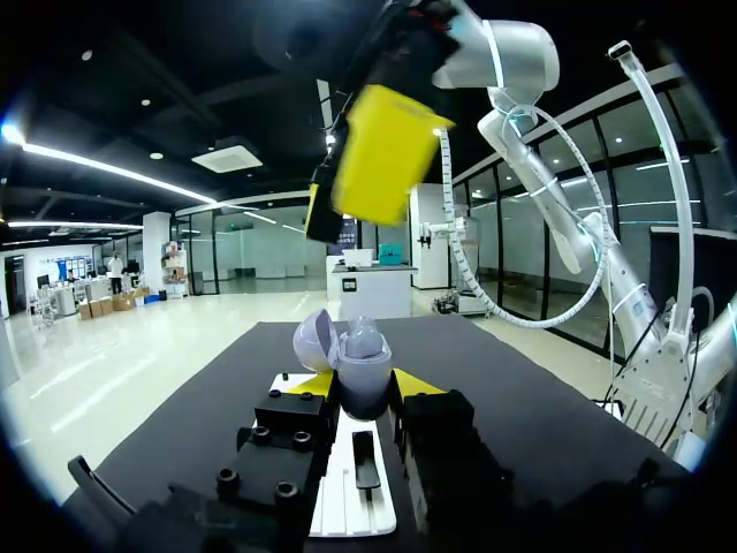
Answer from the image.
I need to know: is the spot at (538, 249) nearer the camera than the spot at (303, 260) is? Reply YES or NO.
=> YES
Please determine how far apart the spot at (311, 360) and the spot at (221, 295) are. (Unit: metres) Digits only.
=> 6.00
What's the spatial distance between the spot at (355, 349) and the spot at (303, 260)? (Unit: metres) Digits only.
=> 5.05
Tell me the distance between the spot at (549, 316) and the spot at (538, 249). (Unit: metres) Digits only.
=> 0.87
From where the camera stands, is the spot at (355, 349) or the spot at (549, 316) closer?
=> spot at (355, 349)
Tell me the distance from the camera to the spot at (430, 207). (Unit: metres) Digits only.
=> 4.76
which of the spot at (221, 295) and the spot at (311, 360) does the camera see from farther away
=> spot at (221, 295)
